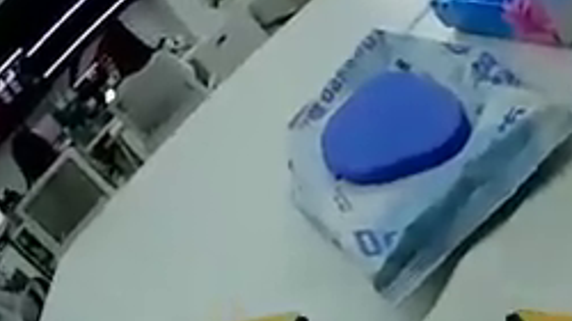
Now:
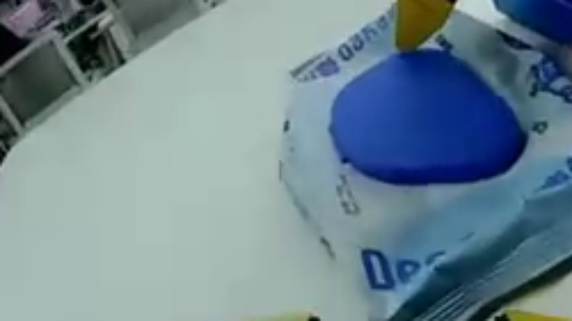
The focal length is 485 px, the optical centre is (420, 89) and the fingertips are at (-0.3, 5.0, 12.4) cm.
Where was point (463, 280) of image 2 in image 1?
[432, 235]
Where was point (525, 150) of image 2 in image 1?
[472, 130]
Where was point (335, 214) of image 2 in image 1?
[334, 214]
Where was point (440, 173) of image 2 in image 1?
[410, 163]
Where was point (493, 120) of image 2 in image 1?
[446, 112]
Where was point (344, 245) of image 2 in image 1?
[345, 234]
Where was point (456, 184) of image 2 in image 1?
[424, 171]
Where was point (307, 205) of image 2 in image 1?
[318, 217]
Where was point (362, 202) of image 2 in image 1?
[353, 201]
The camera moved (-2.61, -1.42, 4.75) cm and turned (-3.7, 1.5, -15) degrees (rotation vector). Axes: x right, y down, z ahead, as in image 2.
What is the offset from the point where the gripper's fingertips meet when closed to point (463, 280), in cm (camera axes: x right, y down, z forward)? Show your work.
Same point in image 1: (432, 235)
Lens distortion: too large to triangulate
Depth ≈ 13.4 cm
Right of the camera ≈ 1.2 cm
Down from the camera ≈ 5.6 cm
Offset = (right, down, depth) − fingertips = (1.2, 5.6, 13.4) − (-0.3, 5.0, 12.4) = (1.5, 0.6, 1.0) cm
If I closed now, would that point be between the fingertips? maybe
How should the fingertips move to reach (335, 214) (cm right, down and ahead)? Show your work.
Same point in image 1: (334, 214)
Lens distortion: small
Corrected for the turn = (334, 214) rotated by (3.7, -1.5, 15) degrees = (297, 154)
Parallax in y = 154 − 214 = -60 px
Pixels from centre = 154 − 89 = 65 px
Depth = (focal length × move down − pixels from centre × move ahead) / parallax = (485 × (-1.42) − 65 × 4.75) / (-60) = (-688.7 − 308.75) / (-60) = -997.45 / (-60) = 16.6 cm
Right of the camera ≈ -3.0 cm
Down from the camera ≈ 4.4 cm
Offset = (right, down, depth) − fingertips = (-3.0, 4.4, 16.6) − (-0.3, 5.0, 12.4) = (-2.7, -0.6, 4.2) cm
If I closed now, would that point be between the fingertips? no
